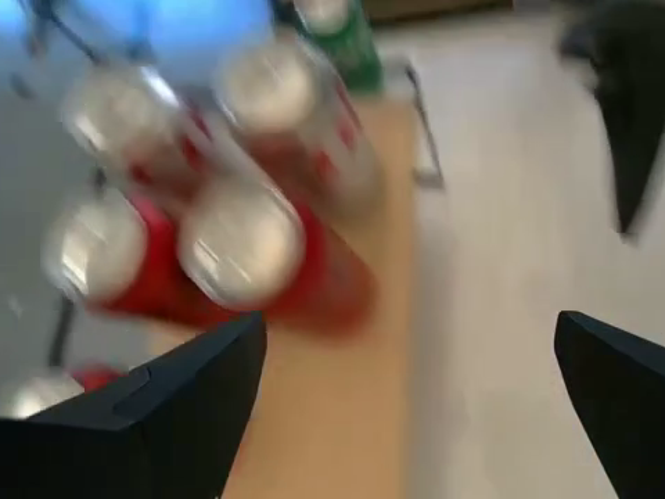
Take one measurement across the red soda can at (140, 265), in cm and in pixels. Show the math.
True size ≈ 5.5 cm
Edge pixels: (130, 314), (154, 204)
Apparent size = √((154 − 130)² + (314 − 204)²) = 113 px
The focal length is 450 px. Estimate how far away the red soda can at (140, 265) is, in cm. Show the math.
Depth = focal length × true size ÷ apparent size = 450 × 5.5 ÷ 113 = 21.9 cm
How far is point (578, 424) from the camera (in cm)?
36.9
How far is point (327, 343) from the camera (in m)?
0.29
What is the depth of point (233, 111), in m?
0.22
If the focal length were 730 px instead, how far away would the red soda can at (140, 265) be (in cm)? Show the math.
Depth = focal length × true size ÷ apparent size = 730 × 5.5 ÷ 113 = 35.5 cm
